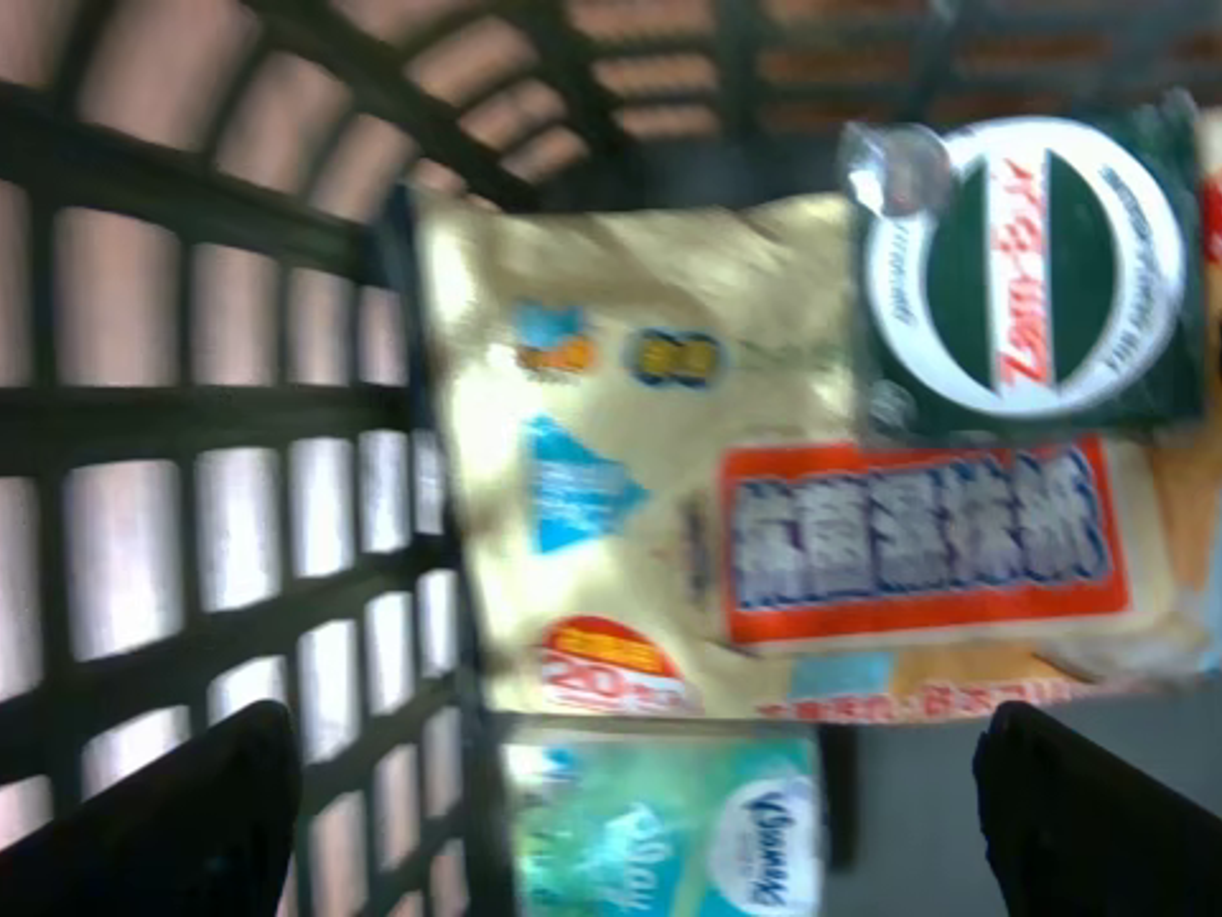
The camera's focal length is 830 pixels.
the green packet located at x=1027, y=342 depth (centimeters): 16.1
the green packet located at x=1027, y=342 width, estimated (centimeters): 6.4
